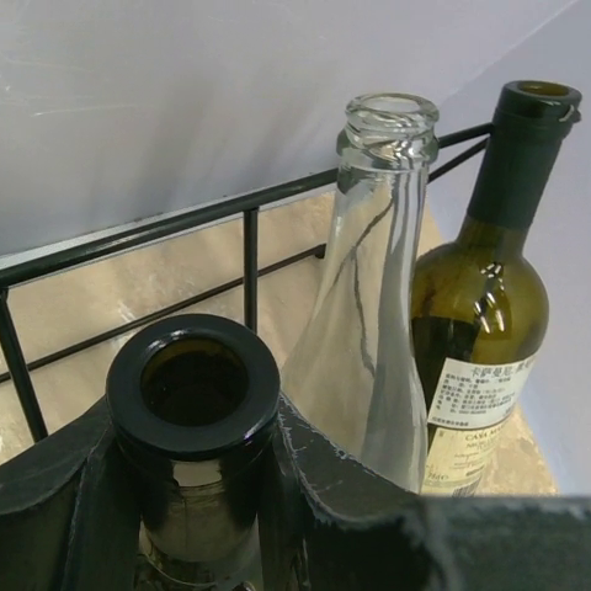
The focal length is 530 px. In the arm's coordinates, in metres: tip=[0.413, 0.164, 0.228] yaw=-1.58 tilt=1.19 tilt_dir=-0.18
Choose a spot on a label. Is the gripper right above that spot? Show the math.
Label: pixel (478, 388)
Going straight down, the gripper lands at: (82, 431)
Offset right in the image ~ 0.163 m
Offset up in the image ~ 0.015 m
Image right, in the arm's axes = (cos(yaw), sin(yaw)) = (cos(-1.58), sin(-1.58)) = (-0.009, -1.000)
Image up, in the arm's axes = (-sin(yaw), cos(yaw)) = (1.000, -0.009)
Move = offset right * image right + offset up * image up = 0.163 * (-0.009, -1.000) + 0.015 * (1.000, -0.009) = (0.014, -0.163) m
New position = tip + move = (0.413, 0.164) + (0.014, -0.163) = (0.427, 0.001) m
Length of the move = sqrt(0.014**2 + (-0.163)**2) = 0.164 m
Lined up (within 0.02 m)? 0.164 >= 0.02, so no
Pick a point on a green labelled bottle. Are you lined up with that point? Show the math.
Green labelled bottle: pixel (478, 289)
Going straight down, the gripper lands at: (82, 431)
Offset right in the image ~ 0.149 m
Offset up in the image ~ 0.058 m
Image right, in the arm's axes = (cos(yaw), sin(yaw)) = (cos(-1.58), sin(-1.58)) = (-0.009, -1.000)
Image up, in the arm's axes = (-sin(yaw), cos(yaw)) = (1.000, -0.009)
Move = offset right * image right + offset up * image up = 0.149 * (-0.009, -1.000) + 0.058 * (1.000, -0.009) = (0.057, -0.150) m
New position = tip + move = (0.413, 0.164) + (0.057, -0.150) = (0.470, 0.014) m
Length of the move = sqrt(0.057**2 + (-0.150)**2) = 0.160 m
Lined up (within 0.02 m)? 0.160 >= 0.02, so no
